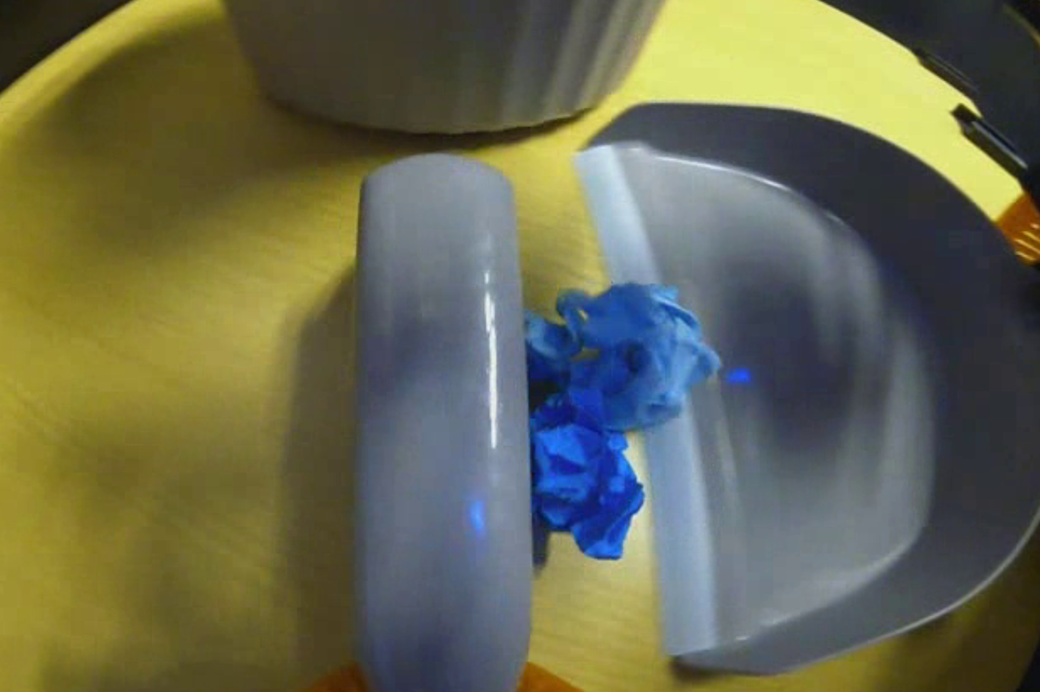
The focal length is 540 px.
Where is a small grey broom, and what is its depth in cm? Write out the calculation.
Pixel: (441, 439)
Opposite edges: (355, 583), (530, 583)
Size in pixels = 530 − 355 = 175 px
Actual size ≈ 3.6 cm
Distance from the camera = focal length × actual size / size in pixels = 540 × 3.6 / 175 = 11.1 cm
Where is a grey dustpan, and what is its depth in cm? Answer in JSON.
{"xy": [838, 405], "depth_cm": 16.3}
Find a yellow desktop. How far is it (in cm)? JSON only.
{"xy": [44, 473], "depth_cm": 15.5}
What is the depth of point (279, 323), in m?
0.171
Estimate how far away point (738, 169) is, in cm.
18.9
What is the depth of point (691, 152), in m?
0.190
